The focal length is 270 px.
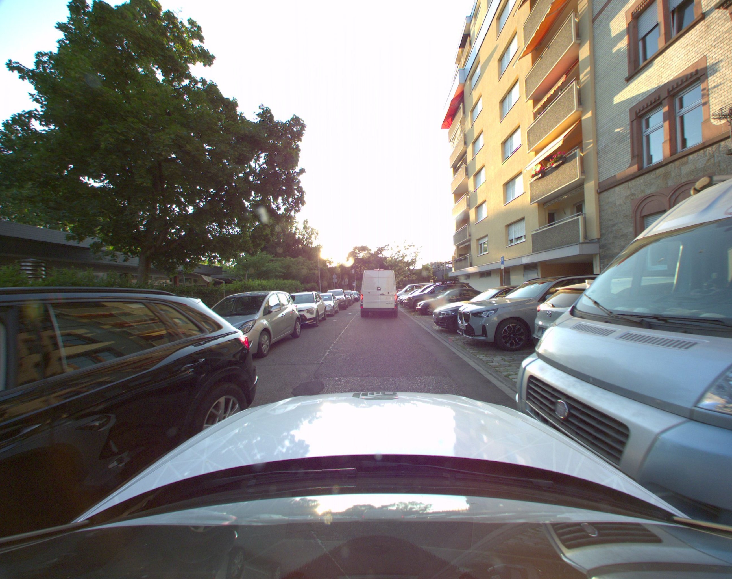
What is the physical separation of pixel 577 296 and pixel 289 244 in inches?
1911

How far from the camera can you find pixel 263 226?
43.6ft

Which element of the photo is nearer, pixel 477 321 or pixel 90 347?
pixel 90 347

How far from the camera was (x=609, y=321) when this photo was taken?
7.22ft

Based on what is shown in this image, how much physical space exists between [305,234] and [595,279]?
67.4 m

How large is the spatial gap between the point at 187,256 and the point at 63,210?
159 inches

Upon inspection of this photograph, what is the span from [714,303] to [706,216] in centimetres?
93

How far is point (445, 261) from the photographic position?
6890 centimetres

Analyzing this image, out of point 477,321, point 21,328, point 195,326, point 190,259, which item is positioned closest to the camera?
point 21,328

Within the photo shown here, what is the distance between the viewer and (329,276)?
44435 mm

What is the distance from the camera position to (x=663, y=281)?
6.62 feet

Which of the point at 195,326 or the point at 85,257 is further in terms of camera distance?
the point at 85,257

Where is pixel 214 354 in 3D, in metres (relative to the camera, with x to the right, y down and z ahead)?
(-1.31, 0.55, 2.30)

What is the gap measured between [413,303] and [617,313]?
16185 mm

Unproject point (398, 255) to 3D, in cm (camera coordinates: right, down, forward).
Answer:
(610, -729, 6188)

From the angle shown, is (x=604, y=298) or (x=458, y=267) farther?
(x=458, y=267)

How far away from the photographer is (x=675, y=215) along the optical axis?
2.43 metres

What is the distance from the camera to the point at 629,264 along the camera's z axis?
8.29 feet

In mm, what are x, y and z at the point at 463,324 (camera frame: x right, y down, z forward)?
(2405, 939, 7112)

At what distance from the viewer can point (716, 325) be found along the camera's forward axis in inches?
60.6

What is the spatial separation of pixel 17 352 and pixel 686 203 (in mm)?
4785

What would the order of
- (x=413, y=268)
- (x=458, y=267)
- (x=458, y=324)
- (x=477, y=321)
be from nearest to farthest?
(x=477, y=321), (x=458, y=324), (x=458, y=267), (x=413, y=268)

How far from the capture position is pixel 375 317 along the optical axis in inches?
587
